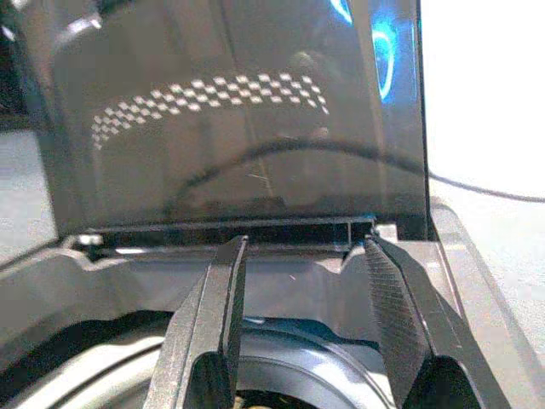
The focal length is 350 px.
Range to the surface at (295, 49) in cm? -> 28.5
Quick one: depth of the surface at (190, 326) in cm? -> 7.4
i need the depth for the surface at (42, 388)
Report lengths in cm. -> 37.5
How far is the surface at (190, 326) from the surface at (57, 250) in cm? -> 38.5
